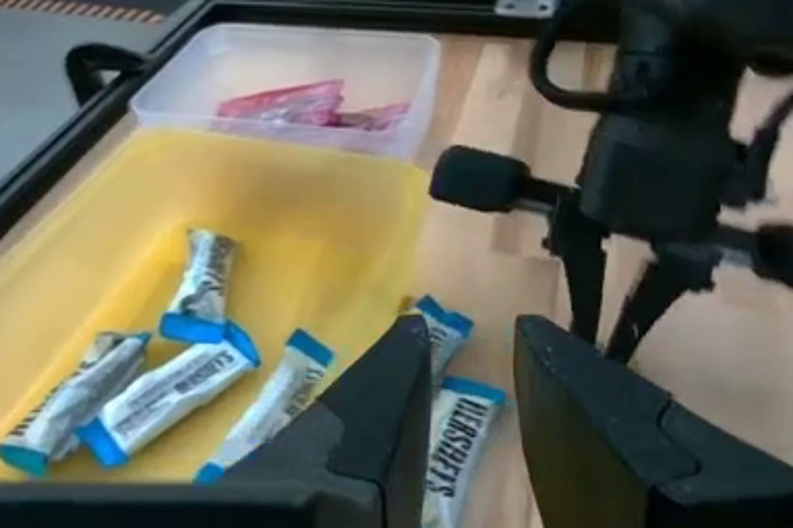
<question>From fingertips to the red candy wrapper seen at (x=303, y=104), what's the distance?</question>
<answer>40 centimeters</answer>
